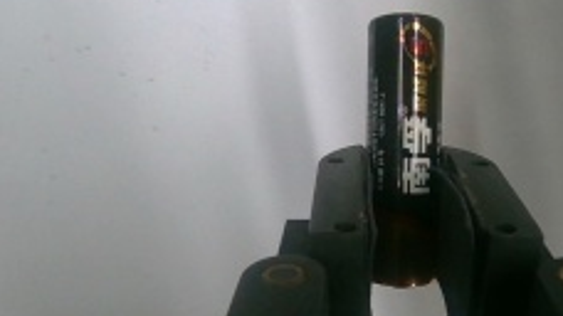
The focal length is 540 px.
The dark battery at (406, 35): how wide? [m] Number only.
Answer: 0.011
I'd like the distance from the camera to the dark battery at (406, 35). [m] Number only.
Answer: 0.080
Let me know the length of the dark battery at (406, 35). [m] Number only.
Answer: 0.042
